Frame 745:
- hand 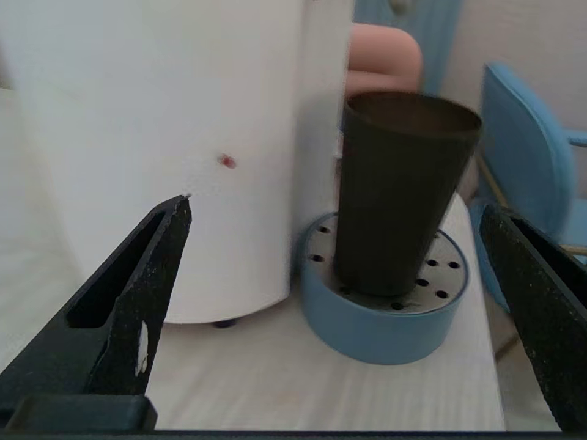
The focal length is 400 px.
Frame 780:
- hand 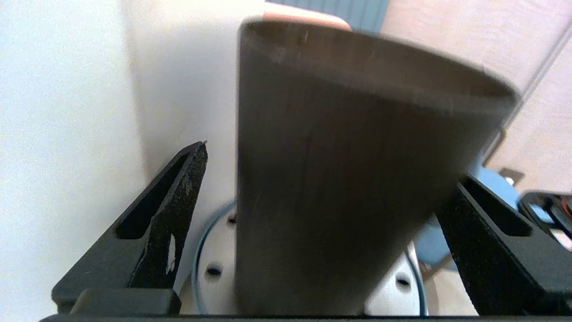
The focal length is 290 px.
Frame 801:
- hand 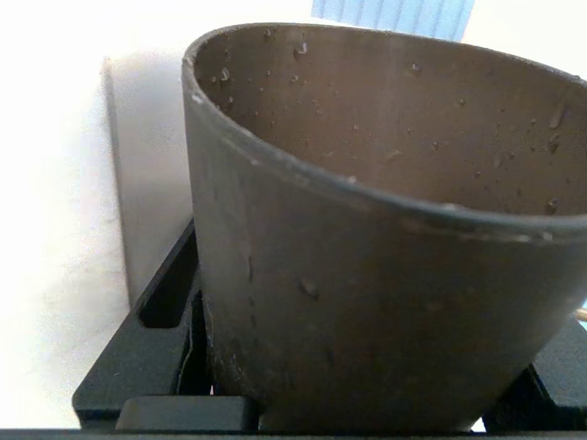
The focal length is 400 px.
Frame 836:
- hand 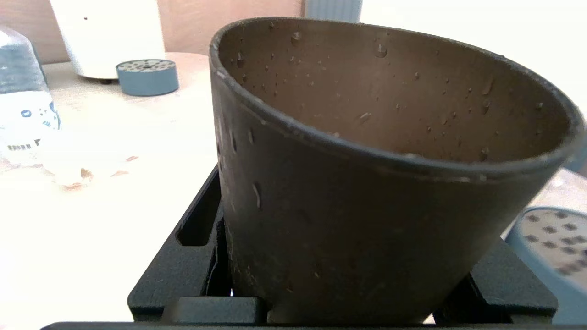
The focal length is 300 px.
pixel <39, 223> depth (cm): 32
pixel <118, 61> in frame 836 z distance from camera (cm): 68
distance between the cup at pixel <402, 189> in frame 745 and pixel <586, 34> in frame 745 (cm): 114
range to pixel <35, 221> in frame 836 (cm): 32
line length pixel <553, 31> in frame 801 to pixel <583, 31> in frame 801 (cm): 6
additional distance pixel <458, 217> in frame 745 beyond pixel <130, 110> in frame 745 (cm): 22
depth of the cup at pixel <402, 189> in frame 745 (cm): 23
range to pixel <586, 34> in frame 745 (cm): 101
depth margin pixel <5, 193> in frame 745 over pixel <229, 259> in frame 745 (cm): 20
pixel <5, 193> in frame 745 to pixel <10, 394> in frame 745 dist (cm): 50
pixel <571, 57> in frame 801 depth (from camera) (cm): 91
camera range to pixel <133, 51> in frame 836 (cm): 70
